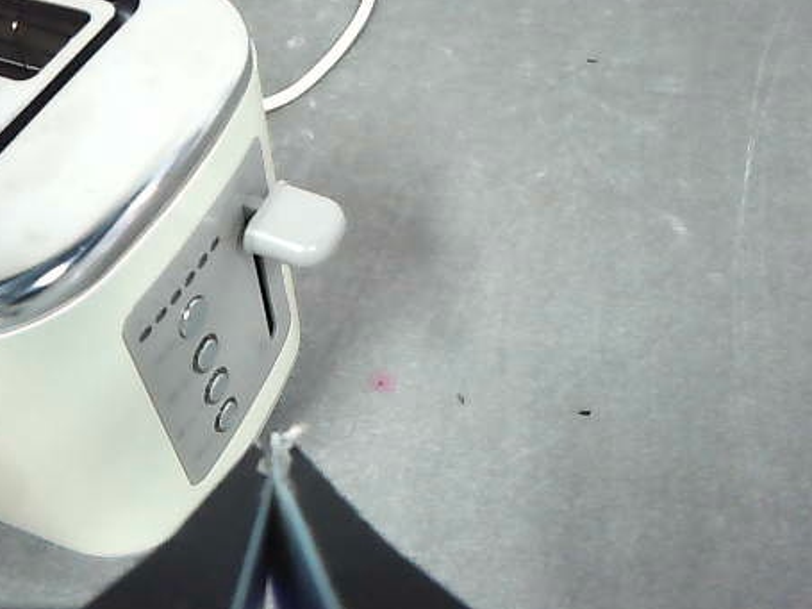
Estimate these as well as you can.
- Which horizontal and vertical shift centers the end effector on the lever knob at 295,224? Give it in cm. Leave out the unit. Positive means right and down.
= 0.3, -0.1
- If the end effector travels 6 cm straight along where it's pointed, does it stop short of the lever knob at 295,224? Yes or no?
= Yes
